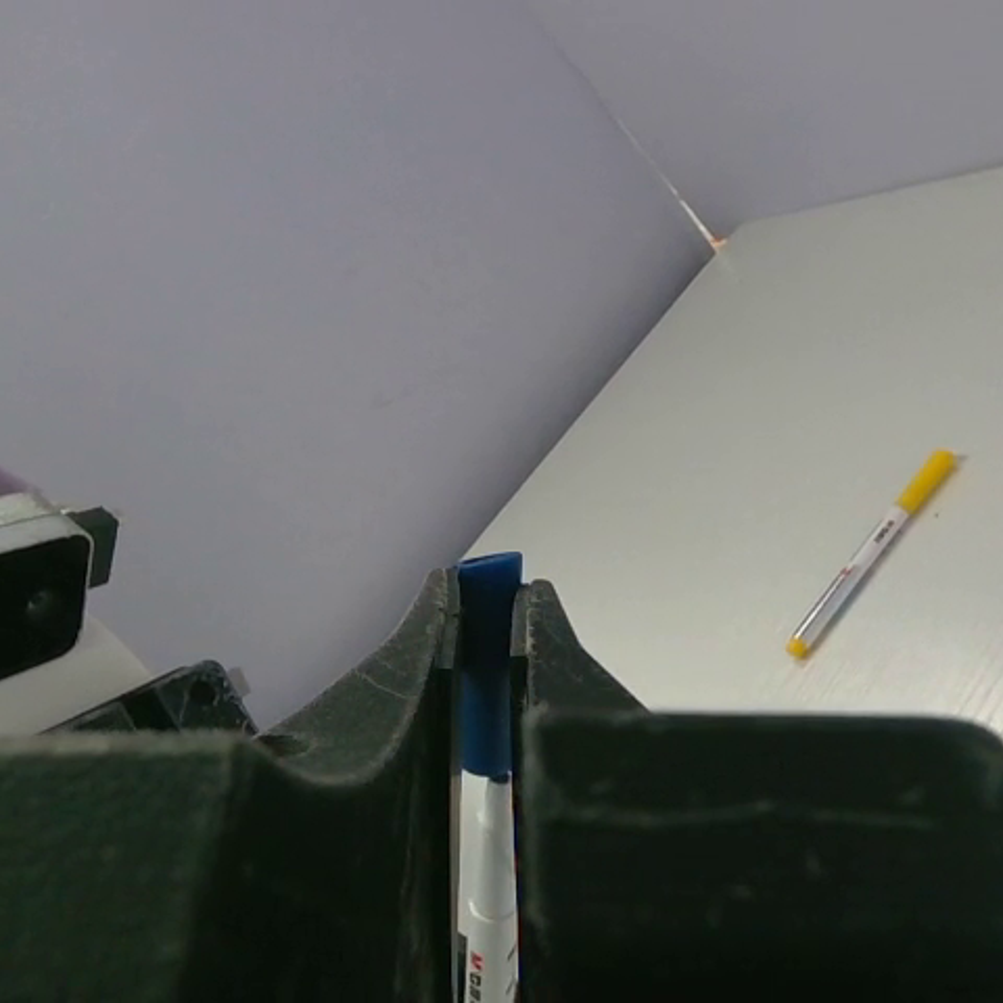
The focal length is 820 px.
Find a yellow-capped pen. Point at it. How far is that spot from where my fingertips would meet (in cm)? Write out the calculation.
Where the fingertips would meet: at (517, 588), depth ≈ 14.9 cm
Yellow-capped pen: at (939, 464), depth ≈ 44.8 cm
Ahead = object depth − fingertip depth = 44.8 − 14.9 = 29.9 cm
Right of the fingertips ≈ 22.5 cm
Down from the fingertips ≈ -3.4 cm
Total distance = √(ahead² + right² + down²) = √(29.9² + 22.5² + (-3.4)²) = 37.6 cm
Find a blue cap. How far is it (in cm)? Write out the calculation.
Position in the image: (487, 579)
Edges: (490, 556), (490, 776)
Apparent span = 776 − 556 = 220 px
Physical span ≈ 4.2 cm
Distance from the camera = focal length × physical span / apparent span = 820 × 4.2 / 220 = 15.7 cm
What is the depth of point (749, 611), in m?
0.480
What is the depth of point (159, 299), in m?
0.691
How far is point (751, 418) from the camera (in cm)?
61.6
